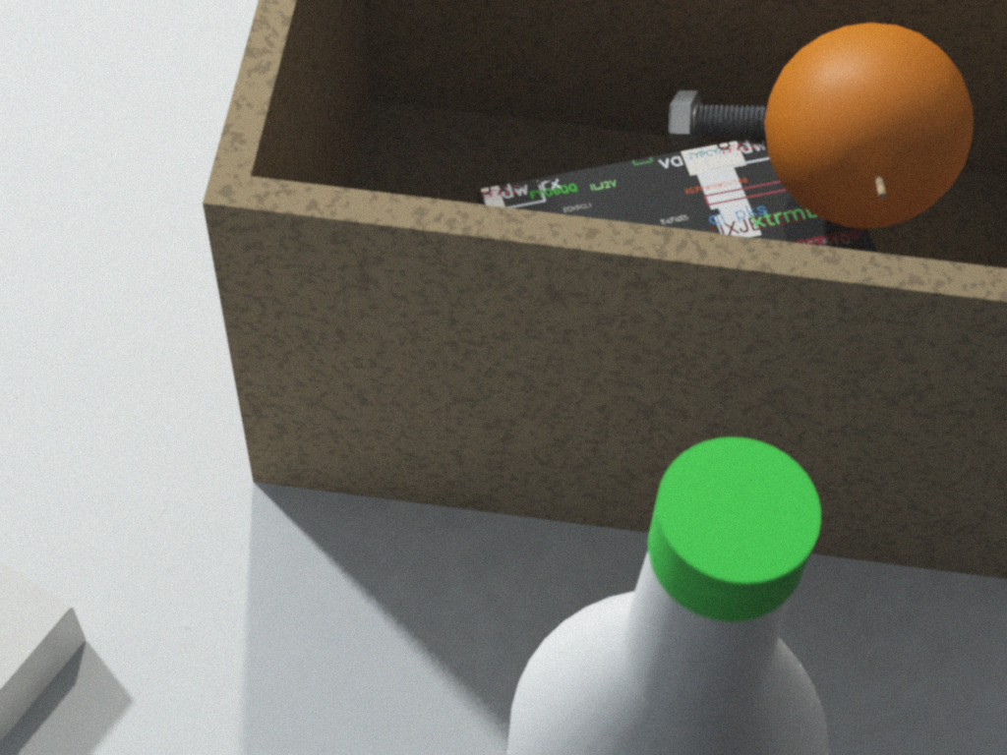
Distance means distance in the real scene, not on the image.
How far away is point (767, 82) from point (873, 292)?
0.226 meters

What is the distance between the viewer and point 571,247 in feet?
1.701

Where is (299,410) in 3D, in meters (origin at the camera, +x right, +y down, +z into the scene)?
(-0.071, 0.011, 0.617)

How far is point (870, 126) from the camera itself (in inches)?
22.74

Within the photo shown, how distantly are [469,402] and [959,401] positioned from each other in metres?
0.159

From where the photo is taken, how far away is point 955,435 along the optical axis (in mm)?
577

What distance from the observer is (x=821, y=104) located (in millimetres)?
583

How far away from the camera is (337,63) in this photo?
2.189ft

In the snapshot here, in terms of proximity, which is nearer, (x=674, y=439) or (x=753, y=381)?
(x=753, y=381)

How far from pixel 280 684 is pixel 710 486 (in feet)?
1.083

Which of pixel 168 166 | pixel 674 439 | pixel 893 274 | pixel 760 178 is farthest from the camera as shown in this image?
pixel 168 166

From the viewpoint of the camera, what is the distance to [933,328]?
529 millimetres

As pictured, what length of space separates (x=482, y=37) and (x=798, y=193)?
0.176 metres

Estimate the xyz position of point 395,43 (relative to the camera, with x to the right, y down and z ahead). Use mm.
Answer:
(-44, -137, 731)

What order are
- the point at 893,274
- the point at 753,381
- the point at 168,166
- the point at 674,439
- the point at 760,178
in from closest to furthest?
the point at 893,274, the point at 753,381, the point at 674,439, the point at 760,178, the point at 168,166

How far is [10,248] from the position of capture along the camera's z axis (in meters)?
0.720

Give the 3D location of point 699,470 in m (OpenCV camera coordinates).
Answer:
(0.036, 0.017, 0.330)

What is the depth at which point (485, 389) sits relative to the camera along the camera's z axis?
23.24 inches

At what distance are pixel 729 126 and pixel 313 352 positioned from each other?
7.21 inches

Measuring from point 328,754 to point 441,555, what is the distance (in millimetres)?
85

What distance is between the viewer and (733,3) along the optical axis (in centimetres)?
68.8

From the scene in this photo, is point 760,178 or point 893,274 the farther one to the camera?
point 760,178
